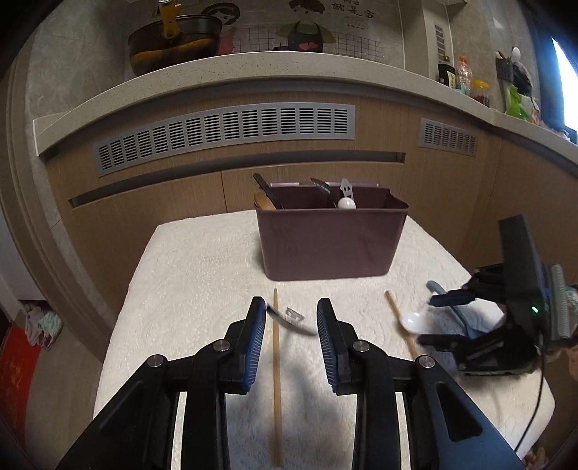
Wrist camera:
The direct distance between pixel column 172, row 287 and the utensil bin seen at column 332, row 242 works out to 227 mm.
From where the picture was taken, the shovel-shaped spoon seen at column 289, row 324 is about 237 mm away.
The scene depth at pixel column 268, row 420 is 147 mm.
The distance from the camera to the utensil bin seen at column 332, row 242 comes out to 260 mm.
